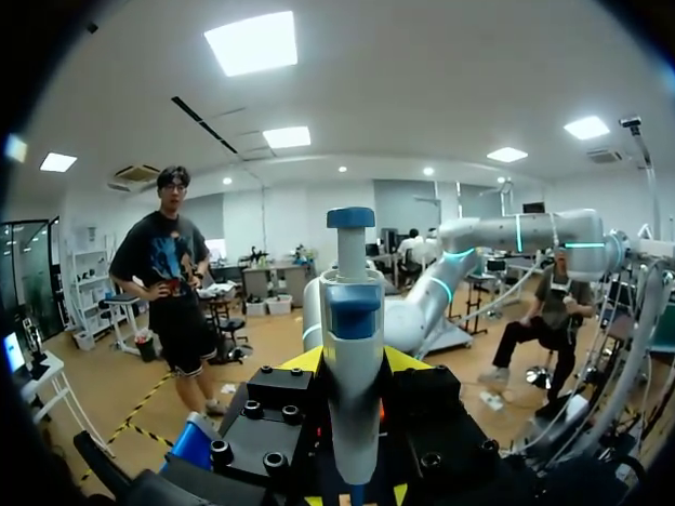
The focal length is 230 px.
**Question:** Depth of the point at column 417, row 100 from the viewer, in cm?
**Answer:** I'd say 189.4 cm.

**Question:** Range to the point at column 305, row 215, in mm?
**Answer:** It's about 5227 mm away.

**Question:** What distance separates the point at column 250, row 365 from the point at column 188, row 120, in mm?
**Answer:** It's about 2699 mm.

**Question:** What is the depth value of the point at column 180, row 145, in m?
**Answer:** Maybe 2.265 m.

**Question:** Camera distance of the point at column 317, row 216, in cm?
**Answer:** Depth: 525.4 cm.

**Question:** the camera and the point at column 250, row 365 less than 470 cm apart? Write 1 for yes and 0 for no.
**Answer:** 1

